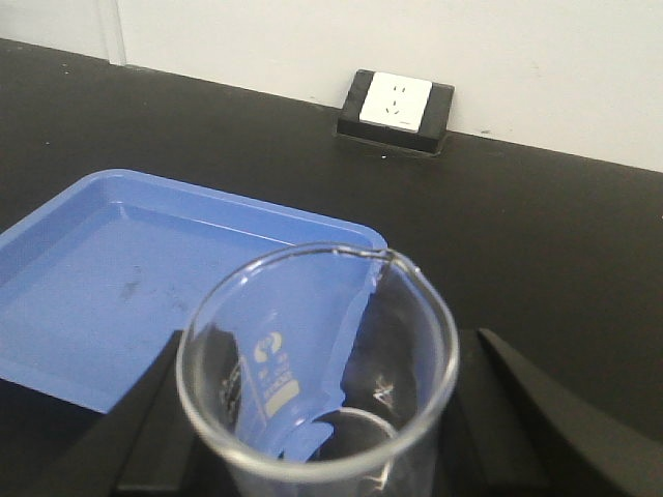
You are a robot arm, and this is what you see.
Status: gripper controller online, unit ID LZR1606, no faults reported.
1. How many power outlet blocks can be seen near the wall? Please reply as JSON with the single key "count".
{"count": 1}
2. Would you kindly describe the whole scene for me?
The view shows a dark surface with a pale wall behind it. A clear, round-rimmed container is close to the camera, with a blue tray behind it to the left. A white power outlet in a black housing sits near the wall.
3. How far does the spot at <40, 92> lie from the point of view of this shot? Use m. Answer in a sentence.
The distance from the camera to the spot at <40, 92> comes out to 0.779 meters.
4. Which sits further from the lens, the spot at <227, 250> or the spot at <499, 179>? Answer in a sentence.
Between the spot at <499, 179> and the spot at <227, 250>, the object deeper in the scene is the spot at <499, 179>.
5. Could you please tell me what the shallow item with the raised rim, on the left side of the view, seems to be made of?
It seems to be made of plastic.
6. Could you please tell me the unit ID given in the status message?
The unit ID is LZR1606.
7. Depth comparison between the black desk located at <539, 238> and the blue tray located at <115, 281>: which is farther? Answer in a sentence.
Of the black desk located at <539, 238> and the blue tray located at <115, 281>, the more remote from the camera is the black desk.
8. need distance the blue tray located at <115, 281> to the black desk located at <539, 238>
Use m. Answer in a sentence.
Measured in 3D, the distance from the blue tray located at <115, 281> to the black desk located at <539, 238> is 0.434 meters.
